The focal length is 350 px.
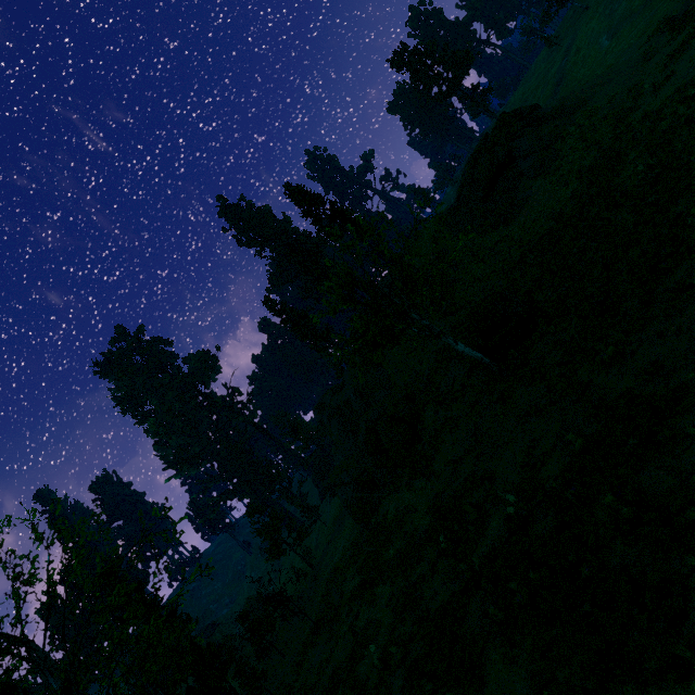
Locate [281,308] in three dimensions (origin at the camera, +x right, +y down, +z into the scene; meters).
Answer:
(-9.70, -5.69, 51.28)

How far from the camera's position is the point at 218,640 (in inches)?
3054

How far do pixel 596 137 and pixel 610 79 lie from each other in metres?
8.35

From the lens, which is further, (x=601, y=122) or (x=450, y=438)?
(x=601, y=122)

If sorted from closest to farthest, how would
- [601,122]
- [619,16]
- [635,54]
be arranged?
[601,122] → [635,54] → [619,16]

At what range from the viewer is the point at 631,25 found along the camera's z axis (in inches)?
1355

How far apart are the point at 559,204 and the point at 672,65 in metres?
8.29

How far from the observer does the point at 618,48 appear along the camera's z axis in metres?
32.1

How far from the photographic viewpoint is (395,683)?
10109 millimetres

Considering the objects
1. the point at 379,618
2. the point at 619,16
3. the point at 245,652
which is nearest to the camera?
the point at 379,618

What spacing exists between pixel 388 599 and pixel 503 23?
11004cm

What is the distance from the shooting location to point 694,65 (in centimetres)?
1631

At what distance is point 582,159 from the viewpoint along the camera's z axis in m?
22.5

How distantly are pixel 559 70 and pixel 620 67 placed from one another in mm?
30468

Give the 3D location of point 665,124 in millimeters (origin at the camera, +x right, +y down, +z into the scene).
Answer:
(14254, -10014, 15594)

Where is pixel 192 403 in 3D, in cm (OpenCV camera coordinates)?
(-3434, 1241, 7712)

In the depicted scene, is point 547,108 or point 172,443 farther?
point 172,443

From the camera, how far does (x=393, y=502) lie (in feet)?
85.3

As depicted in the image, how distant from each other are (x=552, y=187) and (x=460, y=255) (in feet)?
26.1

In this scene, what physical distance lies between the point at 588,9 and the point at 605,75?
38.2m

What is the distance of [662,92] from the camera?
17.7 meters

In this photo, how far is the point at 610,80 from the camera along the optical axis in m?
25.7

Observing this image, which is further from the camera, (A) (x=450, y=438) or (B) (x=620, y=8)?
(B) (x=620, y=8)
